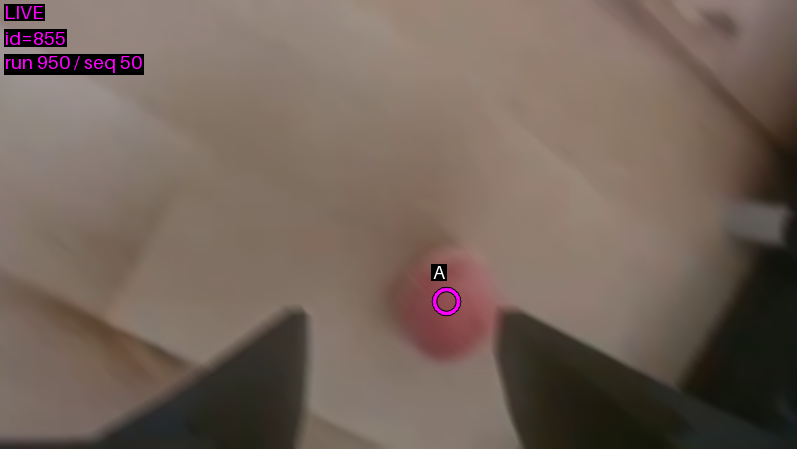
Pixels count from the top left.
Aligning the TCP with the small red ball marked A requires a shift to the right.
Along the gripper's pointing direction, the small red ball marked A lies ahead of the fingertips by 3 centimeters.
